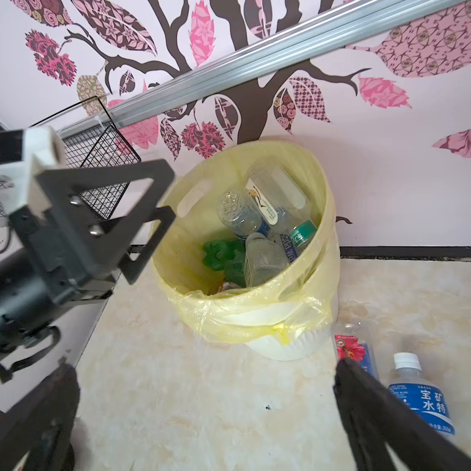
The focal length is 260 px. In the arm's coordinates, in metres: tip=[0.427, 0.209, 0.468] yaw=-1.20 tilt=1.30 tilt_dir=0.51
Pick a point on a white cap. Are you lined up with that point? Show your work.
White cap: at (406, 360)
Going straight down, the gripper lands: below the image
Offset right in the image: about 0.133 m
Offset up in the image: about 0.111 m
Image right, in the arm's axes = (cos(yaw), sin(yaw)) = (cos(-1.20), sin(-1.20)) = (0.362, -0.932)
Image up, in the arm's axes = (-sin(yaw), cos(yaw)) = (0.932, 0.362)
Move = offset right * image right + offset up * image up = 0.133 * (0.362, -0.932) + 0.111 * (0.932, 0.362) = (0.152, -0.084) m
Target = tip + move = (0.427, 0.209) + (0.152, -0.084) = (0.579, 0.125) m
Length of the move = sqrt(0.152^2 + (-0.084)^2) = 0.174 m
Lined up (within 0.02 m)? 0.174 >= 0.02, so no
